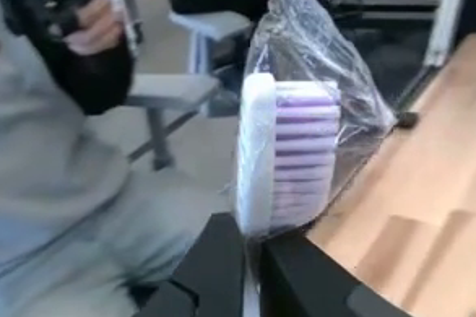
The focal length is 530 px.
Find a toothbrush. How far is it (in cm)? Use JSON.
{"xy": [289, 112], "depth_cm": 9.0}
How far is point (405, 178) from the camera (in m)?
0.503
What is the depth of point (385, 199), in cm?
48.2
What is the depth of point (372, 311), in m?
0.066
